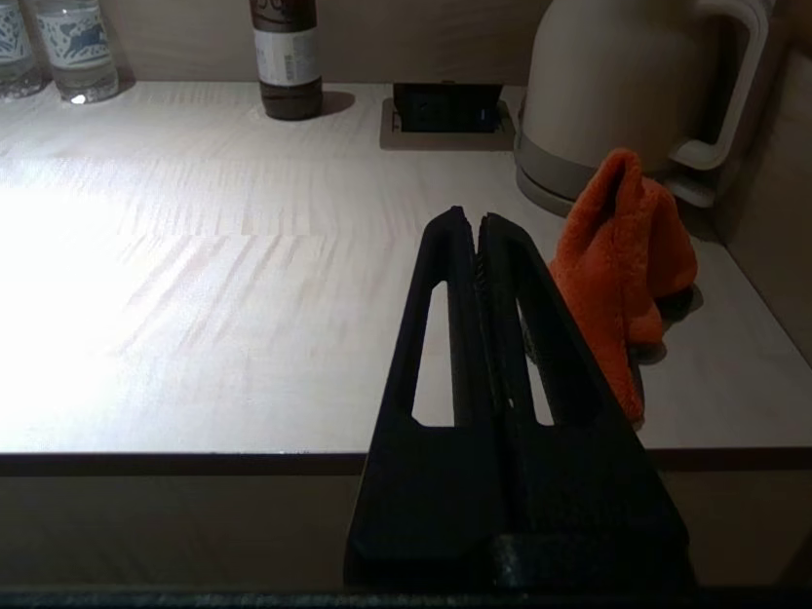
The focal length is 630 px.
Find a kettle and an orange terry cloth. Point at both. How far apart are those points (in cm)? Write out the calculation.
Kettle: pixel (625, 50), depth ~ 43.2 cm
Orange terry cloth: pixel (625, 261), depth ~ 36.1 cm
Difference across the image ~ 14.7 cm
Depth difference = 43.2 - 36.1 = 7.1 cm
Straight-line distance = sqrt(difference across the image**2 + depth difference**2) = sqrt(14.7**2 + 7.1**2) = 16.3 cm
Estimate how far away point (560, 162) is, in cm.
49.4
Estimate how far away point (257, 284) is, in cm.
43.8
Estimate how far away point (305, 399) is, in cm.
35.3
